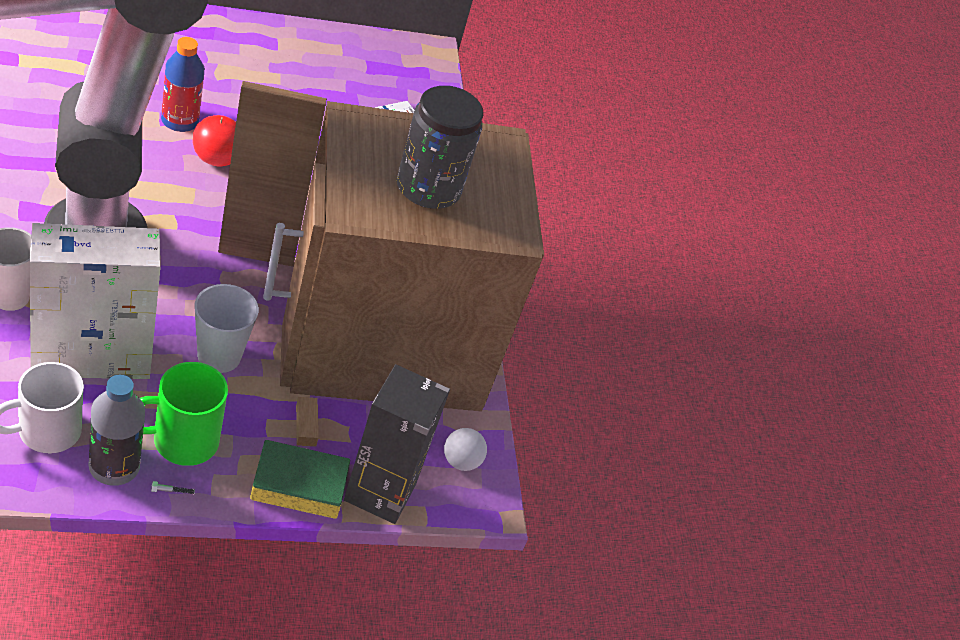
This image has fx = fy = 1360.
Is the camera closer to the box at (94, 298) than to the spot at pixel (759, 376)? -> Yes.
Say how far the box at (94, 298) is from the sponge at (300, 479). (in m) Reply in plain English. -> The 3D distance between the box at (94, 298) and the sponge at (300, 479) comes to 0.34 m.
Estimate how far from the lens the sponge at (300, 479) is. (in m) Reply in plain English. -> From the lens, the sponge at (300, 479) is about 1.71 m away.
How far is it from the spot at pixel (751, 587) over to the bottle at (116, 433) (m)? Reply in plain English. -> The vector from the spot at pixel (751, 587) to the bottle at (116, 433) has a length of 1.51 m.
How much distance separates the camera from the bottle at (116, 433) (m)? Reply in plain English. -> The bottle at (116, 433) lies at roughly 1.60 m from the camera.
